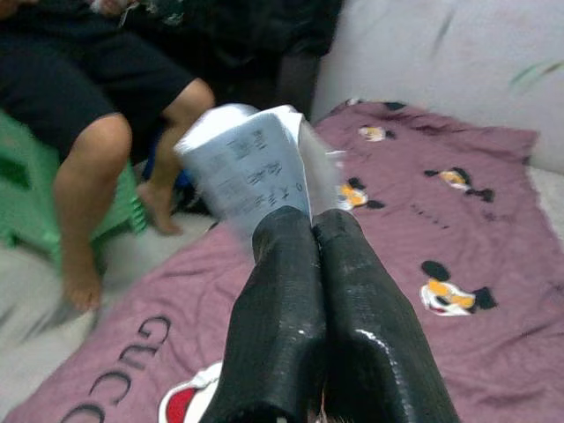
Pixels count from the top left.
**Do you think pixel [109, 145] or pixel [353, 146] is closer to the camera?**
pixel [109, 145]

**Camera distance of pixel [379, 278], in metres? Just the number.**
0.066

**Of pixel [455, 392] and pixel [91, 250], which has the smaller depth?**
pixel [455, 392]

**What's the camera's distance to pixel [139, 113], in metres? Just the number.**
0.954

